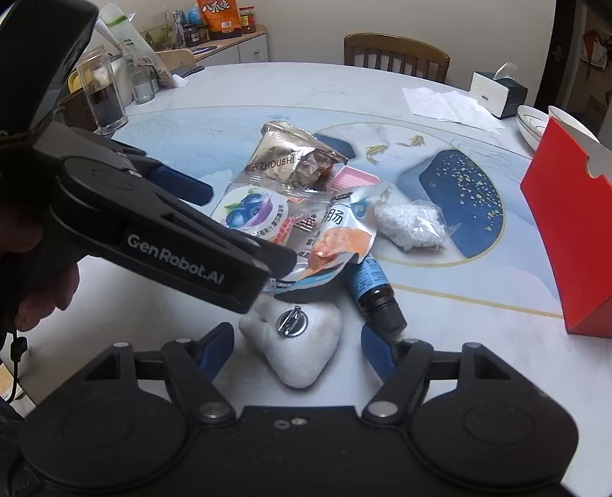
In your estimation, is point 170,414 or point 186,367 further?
point 186,367

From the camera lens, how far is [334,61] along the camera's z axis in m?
1.065

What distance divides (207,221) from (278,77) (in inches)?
21.70

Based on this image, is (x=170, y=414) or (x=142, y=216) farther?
(x=142, y=216)

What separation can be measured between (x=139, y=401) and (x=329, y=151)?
8.77 inches

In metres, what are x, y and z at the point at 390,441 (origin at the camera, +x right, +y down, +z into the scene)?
(0.018, 0.036, 0.047)

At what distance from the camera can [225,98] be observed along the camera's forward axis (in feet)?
1.475

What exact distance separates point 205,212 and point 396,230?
17.1 cm

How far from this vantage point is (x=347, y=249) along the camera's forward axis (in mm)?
186

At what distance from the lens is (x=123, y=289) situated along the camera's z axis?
8.12 inches

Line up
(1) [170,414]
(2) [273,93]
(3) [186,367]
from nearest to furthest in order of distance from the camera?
(1) [170,414], (3) [186,367], (2) [273,93]

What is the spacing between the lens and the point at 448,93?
45.7 cm

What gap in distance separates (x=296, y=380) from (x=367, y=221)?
119 mm

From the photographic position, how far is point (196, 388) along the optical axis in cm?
6.2

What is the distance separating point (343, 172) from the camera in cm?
27.5

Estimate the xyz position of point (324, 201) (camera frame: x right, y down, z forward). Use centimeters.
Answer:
(2.0, -4.8, 22.7)

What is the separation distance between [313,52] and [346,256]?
1298mm

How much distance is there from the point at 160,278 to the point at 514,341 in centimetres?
22.9

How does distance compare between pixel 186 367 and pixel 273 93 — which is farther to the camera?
pixel 273 93

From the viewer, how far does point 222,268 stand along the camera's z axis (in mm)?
91

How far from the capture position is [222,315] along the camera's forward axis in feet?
0.627

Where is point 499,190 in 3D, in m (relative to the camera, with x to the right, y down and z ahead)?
(0.238, -0.084, 0.271)

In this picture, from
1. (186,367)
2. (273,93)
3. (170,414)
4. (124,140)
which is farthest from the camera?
(273,93)
